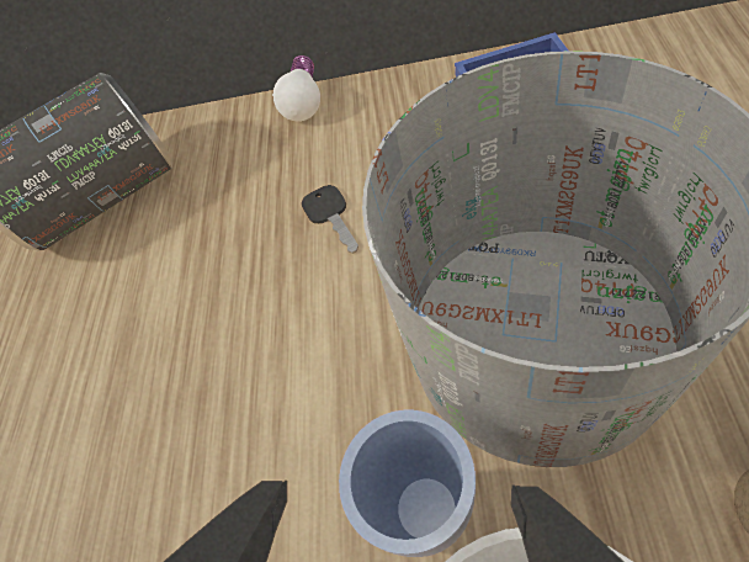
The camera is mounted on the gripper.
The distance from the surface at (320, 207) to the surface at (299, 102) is 9 centimetres.
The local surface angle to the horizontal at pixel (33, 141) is 24 deg.
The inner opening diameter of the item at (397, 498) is 4 centimetres.
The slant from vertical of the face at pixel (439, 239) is 2 deg.
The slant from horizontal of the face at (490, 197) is 89 deg.
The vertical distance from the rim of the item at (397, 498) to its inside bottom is 7 centimetres.
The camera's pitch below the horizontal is 56 deg.
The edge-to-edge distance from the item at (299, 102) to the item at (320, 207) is 6 centimetres.
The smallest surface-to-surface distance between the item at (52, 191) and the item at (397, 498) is 26 centimetres.
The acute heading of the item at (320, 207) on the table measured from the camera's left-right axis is 63 deg.
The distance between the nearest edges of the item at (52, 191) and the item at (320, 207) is 10 centimetres.
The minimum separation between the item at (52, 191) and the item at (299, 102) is 8 centimetres.
